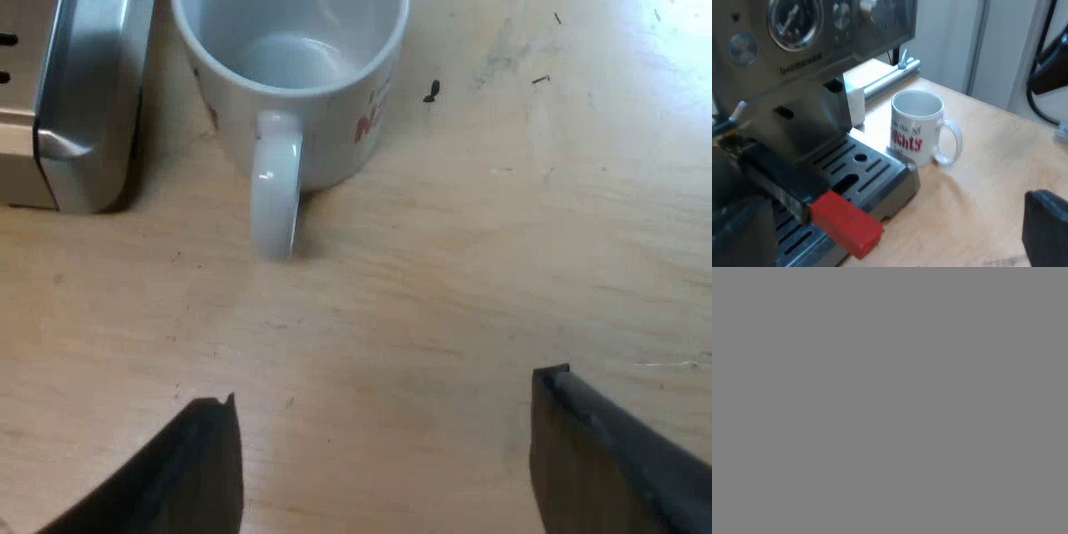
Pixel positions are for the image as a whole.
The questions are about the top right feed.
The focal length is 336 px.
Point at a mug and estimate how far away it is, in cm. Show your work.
Position in the image: (916, 127)
Opposite edges: (926, 90), (926, 165)
Span in the image = 165 - 90 = 75 px
Actual span: about 11.9 cm
Depth = focal length * actual span / span in the image = 336 * 11.9 / 75 = 53.3 cm
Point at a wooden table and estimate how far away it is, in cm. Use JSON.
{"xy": [990, 195], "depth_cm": 50.1}
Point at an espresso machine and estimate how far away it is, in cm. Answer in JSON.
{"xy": [795, 60], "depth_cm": 24.1}
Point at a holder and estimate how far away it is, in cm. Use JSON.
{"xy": [784, 184], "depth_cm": 22.4}
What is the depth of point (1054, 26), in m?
1.216
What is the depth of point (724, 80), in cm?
20.4
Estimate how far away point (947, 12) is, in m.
1.403
